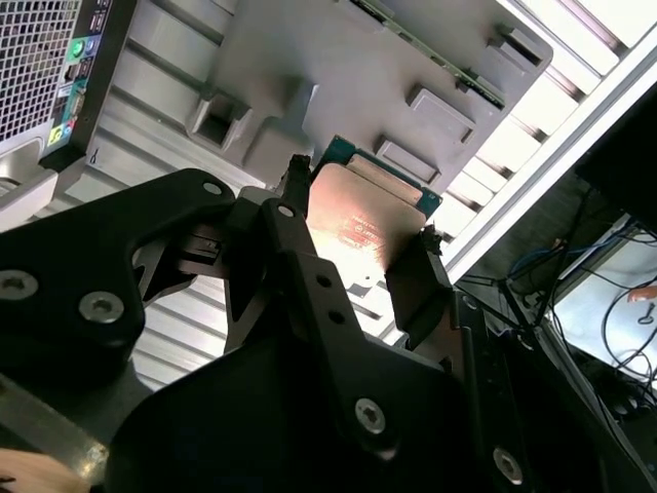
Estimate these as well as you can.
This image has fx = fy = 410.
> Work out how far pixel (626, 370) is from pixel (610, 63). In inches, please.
64.1
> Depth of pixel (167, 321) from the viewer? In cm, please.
46.0
